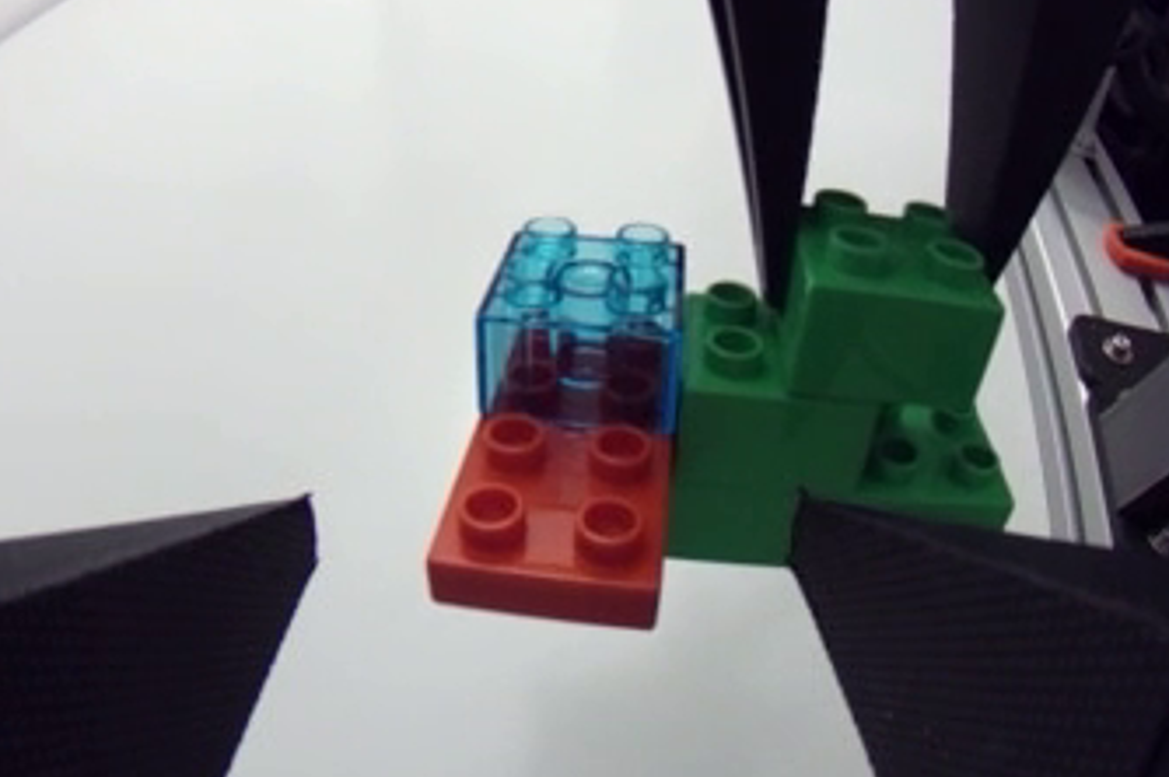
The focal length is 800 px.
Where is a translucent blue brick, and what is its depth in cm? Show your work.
Pixel: (579, 313)
Opposite edges: (477, 315), (680, 330)
Span in the image = √((680 − 477)² + (330 − 315)²) = 204 px
True span ≈ 3.0 cm
Distance from the camera = focal length × true span ÷ span in the image = 800 × 3.0 ÷ 204 = 11.8 cm
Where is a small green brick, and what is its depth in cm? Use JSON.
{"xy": [890, 299], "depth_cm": 10.4}
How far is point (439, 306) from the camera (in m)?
0.35
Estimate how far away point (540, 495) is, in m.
0.11
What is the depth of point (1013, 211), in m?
0.11
